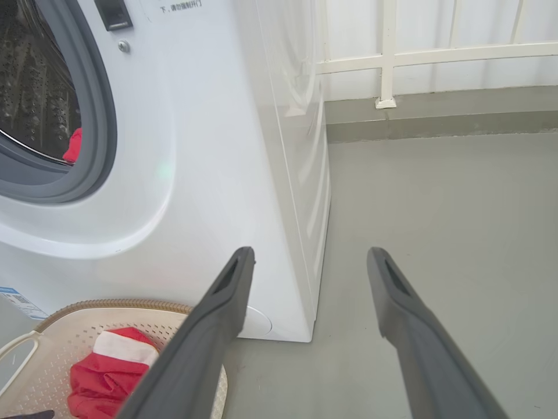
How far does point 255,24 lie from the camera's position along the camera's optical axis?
8.73 inches

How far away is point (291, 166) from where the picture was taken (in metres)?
0.326

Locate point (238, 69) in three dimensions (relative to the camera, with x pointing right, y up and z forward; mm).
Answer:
(-29, 98, 211)

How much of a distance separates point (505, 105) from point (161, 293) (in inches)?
44.21

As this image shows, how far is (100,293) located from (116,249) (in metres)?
0.130

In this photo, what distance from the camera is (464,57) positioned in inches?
35.49

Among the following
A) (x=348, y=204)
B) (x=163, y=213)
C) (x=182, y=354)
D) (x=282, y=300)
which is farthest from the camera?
(x=348, y=204)

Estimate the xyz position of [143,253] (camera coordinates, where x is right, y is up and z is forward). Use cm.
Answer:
(-16.8, -5.5, 36.4)

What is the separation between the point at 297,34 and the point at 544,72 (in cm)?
111.4

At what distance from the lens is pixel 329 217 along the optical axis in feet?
2.283

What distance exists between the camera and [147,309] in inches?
16.44

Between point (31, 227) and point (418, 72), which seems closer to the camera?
point (31, 227)

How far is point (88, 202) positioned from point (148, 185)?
0.099 m

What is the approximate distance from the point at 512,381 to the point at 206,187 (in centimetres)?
47.6

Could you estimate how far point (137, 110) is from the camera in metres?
0.267

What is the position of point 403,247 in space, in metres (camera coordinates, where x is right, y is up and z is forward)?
(0.262, -0.079, 0.586)

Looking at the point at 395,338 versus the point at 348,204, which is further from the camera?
the point at 348,204

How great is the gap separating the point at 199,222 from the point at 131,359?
0.282 meters

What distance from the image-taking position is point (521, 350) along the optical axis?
37.7 centimetres

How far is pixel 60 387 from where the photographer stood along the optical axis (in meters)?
0.424

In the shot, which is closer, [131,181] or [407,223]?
[131,181]

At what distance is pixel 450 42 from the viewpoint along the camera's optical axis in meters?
0.934

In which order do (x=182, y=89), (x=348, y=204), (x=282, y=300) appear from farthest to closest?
1. (x=348, y=204)
2. (x=282, y=300)
3. (x=182, y=89)
